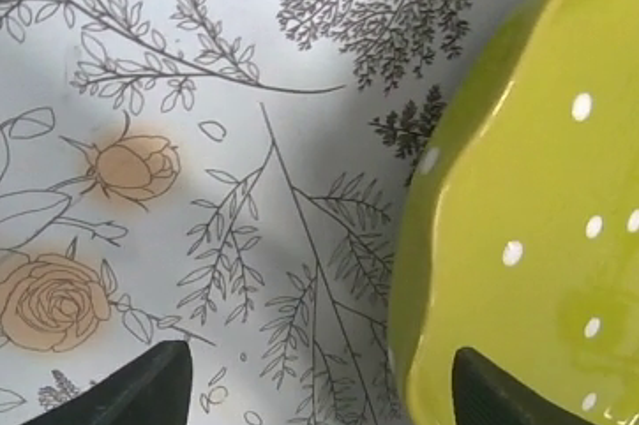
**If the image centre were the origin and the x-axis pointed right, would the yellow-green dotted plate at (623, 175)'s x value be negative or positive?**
positive

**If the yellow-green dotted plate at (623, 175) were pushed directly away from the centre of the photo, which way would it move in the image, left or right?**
right

